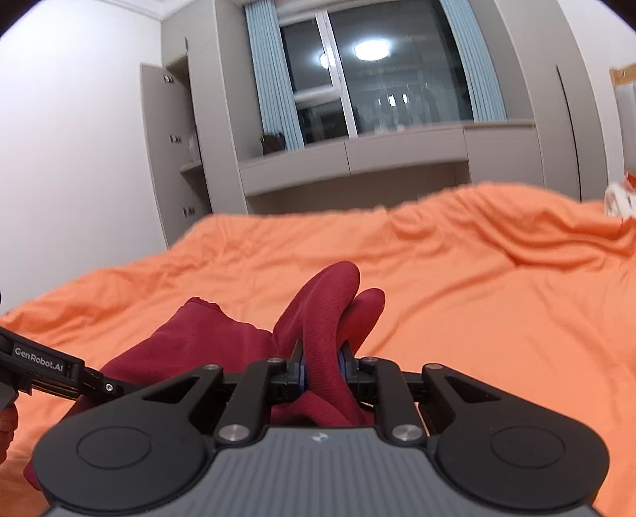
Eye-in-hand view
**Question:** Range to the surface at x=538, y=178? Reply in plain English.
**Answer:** I'd estimate 1.29 meters.

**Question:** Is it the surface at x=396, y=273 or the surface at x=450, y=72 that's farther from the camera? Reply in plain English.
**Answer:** My answer is the surface at x=450, y=72.

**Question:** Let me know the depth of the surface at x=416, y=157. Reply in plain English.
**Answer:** The surface at x=416, y=157 sits about 1.48 meters away.

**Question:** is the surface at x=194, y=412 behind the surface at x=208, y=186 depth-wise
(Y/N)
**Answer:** N

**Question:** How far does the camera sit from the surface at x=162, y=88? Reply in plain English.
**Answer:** The depth is 1.67 meters.

